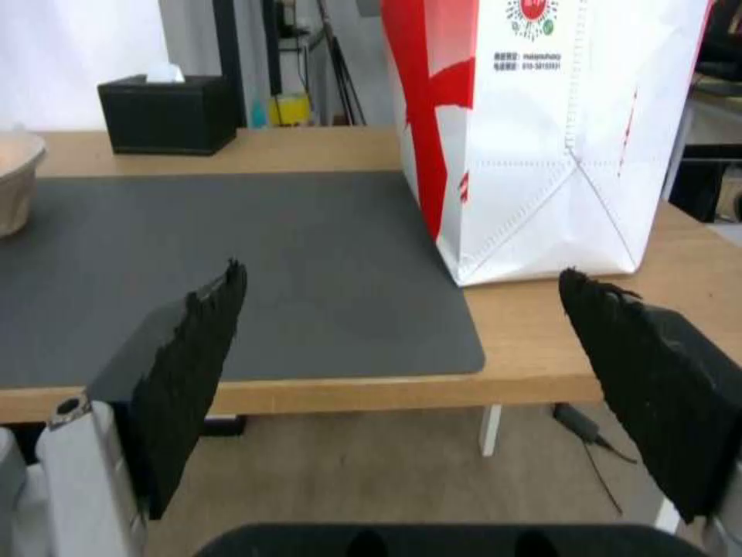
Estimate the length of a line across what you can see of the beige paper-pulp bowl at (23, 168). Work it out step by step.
Physical span ≈ 13.1 cm
Edge pixels: (23, 129), (23, 227)
Apparent span = 227 − 129 = 98 px
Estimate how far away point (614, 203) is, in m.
0.366
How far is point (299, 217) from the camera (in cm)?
50.9
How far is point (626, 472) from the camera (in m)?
1.214
